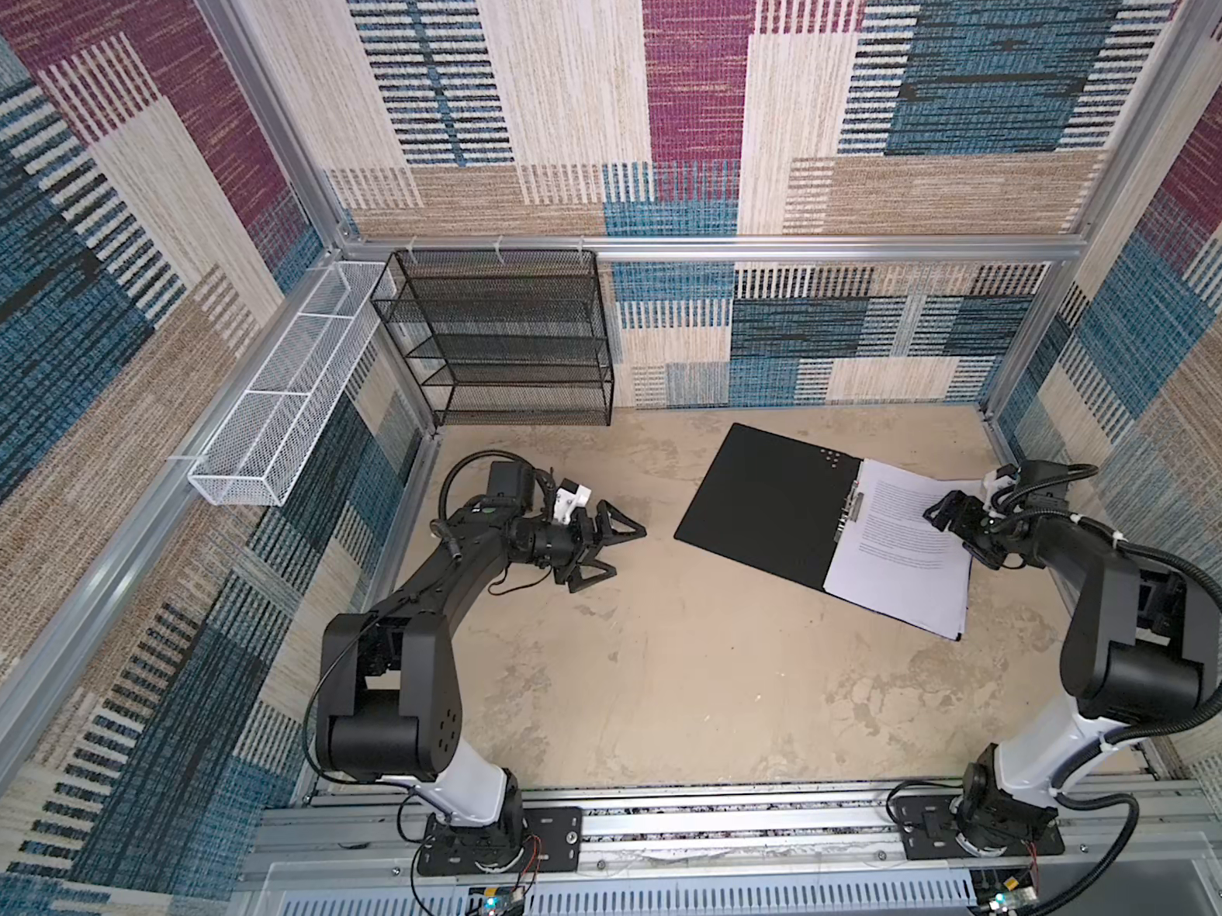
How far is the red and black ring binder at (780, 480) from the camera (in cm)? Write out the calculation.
Edge pixels: (708, 457), (853, 502)
Actual span ~ 28.6 cm
Span in pixels = sqrt((853 - 708)**2 + (502 - 457)**2) = 152 px
Focal length ~ 590 px
Depth = focal length * actual span / span in pixels = 590 * 28.6 / 152 = 111.0 cm
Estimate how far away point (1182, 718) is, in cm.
48.0
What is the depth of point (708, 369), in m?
1.198
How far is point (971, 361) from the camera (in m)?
1.194
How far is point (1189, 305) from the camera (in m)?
0.772
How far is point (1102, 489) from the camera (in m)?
0.952
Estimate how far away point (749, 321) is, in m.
1.113
